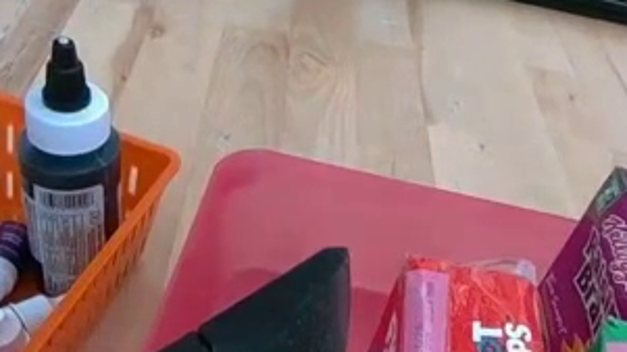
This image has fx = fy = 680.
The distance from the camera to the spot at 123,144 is 0.305 meters.
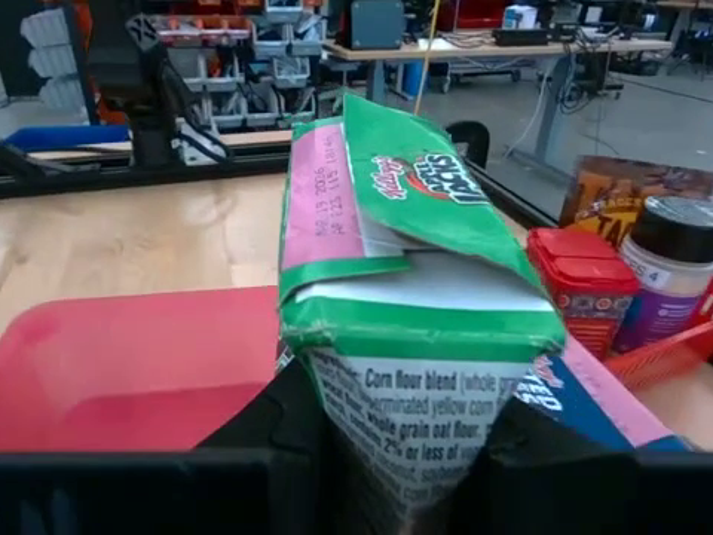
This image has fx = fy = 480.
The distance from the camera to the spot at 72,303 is 0.254 meters.
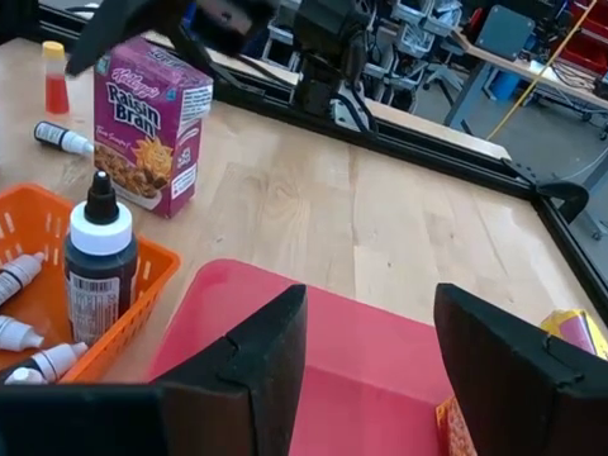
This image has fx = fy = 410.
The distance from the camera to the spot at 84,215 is 0.202 meters.
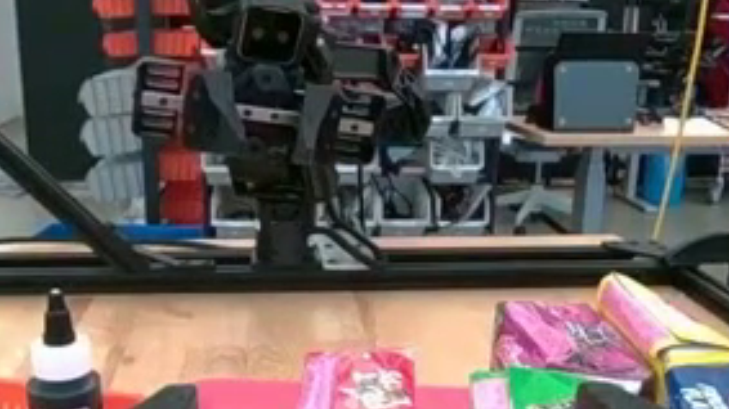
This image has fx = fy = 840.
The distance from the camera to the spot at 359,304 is 0.730 meters.
